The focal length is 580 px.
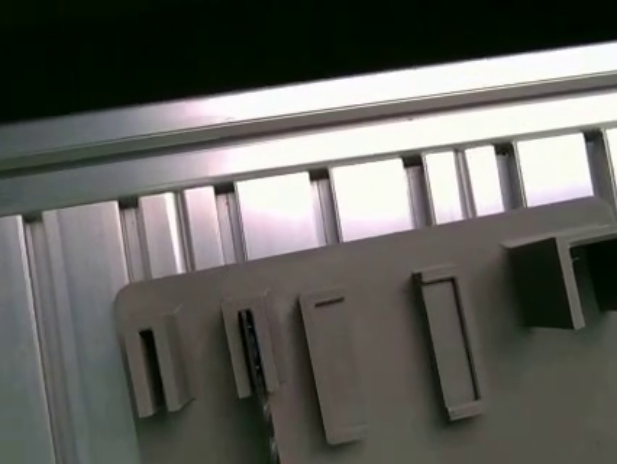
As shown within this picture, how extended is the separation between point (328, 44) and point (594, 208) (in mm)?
794

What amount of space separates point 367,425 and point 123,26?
926 mm

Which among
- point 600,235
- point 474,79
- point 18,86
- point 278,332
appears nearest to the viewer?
point 600,235

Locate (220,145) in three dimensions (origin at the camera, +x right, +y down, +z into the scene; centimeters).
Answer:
(-3.6, -3.5, 24.1)

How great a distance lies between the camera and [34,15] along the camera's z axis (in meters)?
0.976

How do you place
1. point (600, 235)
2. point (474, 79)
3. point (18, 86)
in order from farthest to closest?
1. point (18, 86)
2. point (474, 79)
3. point (600, 235)

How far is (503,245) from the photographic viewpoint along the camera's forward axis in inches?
9.29

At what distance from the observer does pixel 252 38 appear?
0.971 meters

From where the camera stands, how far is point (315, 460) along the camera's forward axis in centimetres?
22.1

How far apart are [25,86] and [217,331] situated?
0.878 metres

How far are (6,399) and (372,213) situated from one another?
167 millimetres

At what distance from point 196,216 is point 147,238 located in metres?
0.022

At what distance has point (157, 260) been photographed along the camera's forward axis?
0.767 feet

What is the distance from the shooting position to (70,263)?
0.760 ft

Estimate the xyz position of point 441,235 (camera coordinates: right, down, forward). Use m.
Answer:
(0.054, 0.002, 0.235)

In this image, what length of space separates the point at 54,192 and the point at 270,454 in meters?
0.137

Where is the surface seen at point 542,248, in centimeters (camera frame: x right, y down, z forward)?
(8.5, 0.6, 20.9)

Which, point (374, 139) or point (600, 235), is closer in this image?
point (600, 235)

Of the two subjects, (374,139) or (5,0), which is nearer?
(374,139)

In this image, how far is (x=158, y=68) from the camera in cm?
95.4

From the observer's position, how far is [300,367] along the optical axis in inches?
8.84

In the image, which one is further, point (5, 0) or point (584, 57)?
point (5, 0)

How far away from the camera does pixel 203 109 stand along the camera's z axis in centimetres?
24.1
